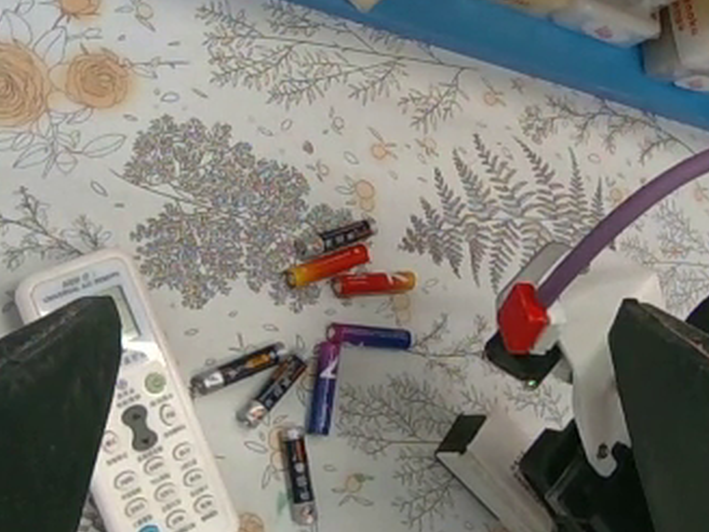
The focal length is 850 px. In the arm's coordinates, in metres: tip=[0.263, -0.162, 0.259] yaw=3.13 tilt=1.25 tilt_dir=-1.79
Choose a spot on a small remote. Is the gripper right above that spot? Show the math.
Small remote: at (158, 491)
Where the gripper would land: (60, 416)
Error right in the picture ≈ 0.036 m
Error up in the picture ≈ -0.029 m
Picture right, in the arm's axes = (cos(yaw), sin(yaw)) = (cos(3.13), sin(3.13)) = (-1.000, 0.012)
Picture up, in the arm's axes = (-sin(yaw), cos(yaw)) = (-0.012, -1.000)
Move = error right × picture right + error up × picture up = 0.036 × (-1.000, 0.012) + (-0.029) × (-0.012, -1.000) = (-0.036, 0.029) m
New position = tip + move = (0.263, -0.162) + (-0.036, 0.029) = (0.227, -0.133) m
Distance to move = √((-0.036)² + 0.029²) = 0.046 m
Lined up (within 0.02 m)? 0.046 ≥ 0.02, so no
